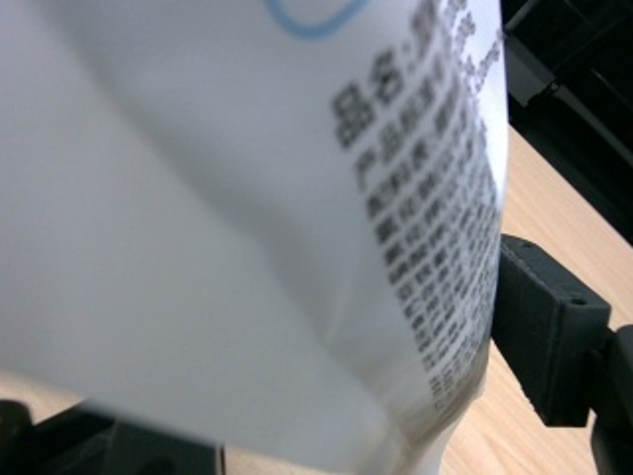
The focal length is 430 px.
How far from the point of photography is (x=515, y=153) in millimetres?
433

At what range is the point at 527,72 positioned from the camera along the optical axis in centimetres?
141.3

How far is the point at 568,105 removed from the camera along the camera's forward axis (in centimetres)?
120.4

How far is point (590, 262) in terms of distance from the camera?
39.0 cm

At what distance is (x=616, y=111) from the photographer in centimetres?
115.1

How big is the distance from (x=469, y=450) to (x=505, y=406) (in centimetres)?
4.3

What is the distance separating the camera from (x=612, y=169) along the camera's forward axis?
1.174 meters

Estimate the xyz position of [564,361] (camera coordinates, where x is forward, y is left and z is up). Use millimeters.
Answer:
(71, -43, -21)

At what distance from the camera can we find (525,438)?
24.4cm

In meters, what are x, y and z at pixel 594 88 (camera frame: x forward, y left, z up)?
(1.134, -0.775, 0.417)

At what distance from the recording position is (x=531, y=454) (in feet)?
0.786

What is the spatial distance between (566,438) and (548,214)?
0.704ft

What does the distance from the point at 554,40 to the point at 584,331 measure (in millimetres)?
1661

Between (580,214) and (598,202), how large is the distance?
2.384 ft

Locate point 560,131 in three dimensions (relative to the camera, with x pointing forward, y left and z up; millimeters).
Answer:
(1141, -679, 295)

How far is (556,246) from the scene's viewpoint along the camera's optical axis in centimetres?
37.5

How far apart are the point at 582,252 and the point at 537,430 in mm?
212
